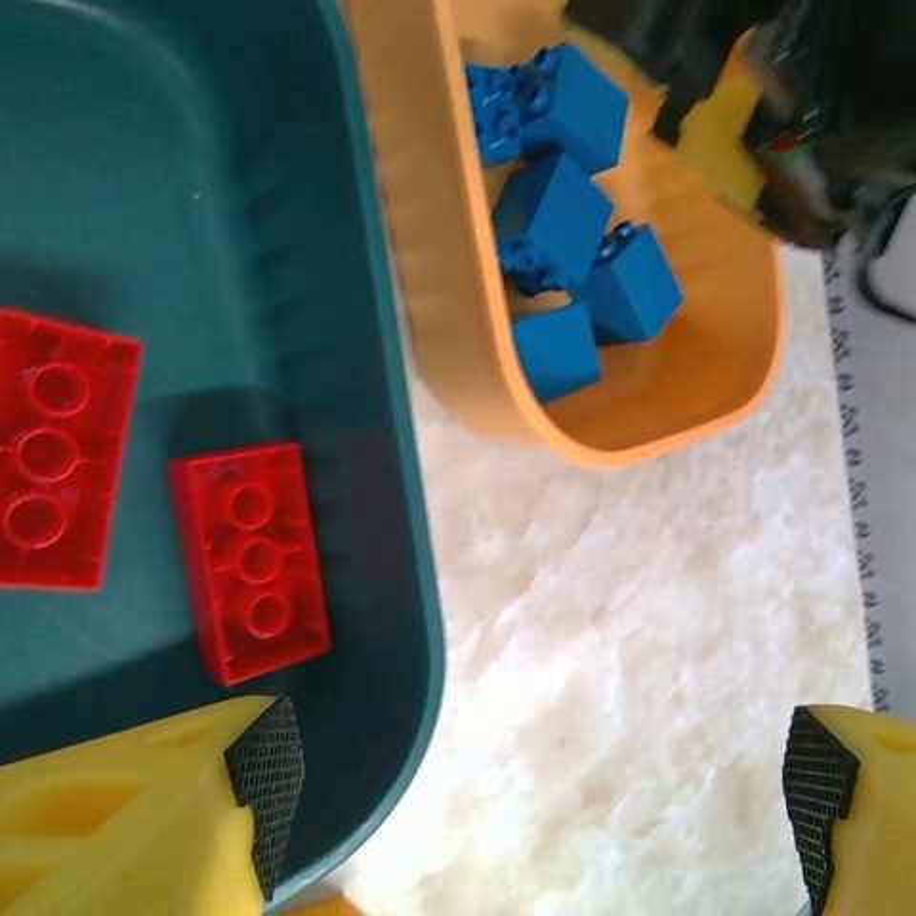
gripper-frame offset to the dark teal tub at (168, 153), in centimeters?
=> left by 10.9 centimetres, up by 5.8 centimetres, forward by 16.4 centimetres
